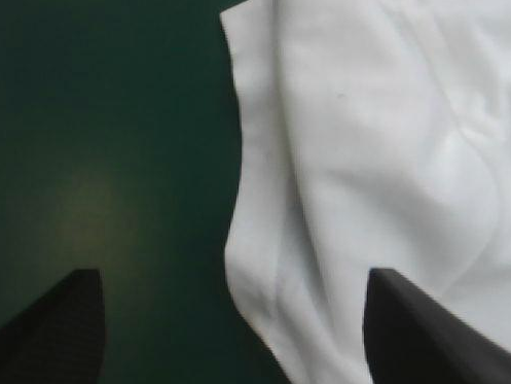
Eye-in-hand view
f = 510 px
the cloth at (x=432, y=30) fingertip range:
16.2cm
